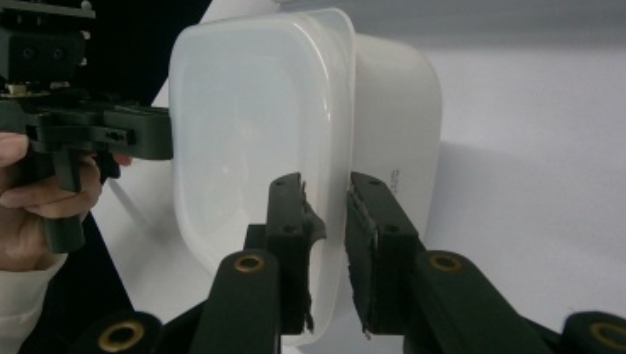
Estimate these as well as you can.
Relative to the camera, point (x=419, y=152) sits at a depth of 15.2 cm.
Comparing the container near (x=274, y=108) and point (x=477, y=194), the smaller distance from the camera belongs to the container near (x=274, y=108).
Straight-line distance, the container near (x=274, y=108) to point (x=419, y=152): 6.3 cm.
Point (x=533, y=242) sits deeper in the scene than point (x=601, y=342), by 8.7 cm.
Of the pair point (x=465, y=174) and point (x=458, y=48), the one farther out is point (x=458, y=48).
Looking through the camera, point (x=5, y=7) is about 18.8 cm away.
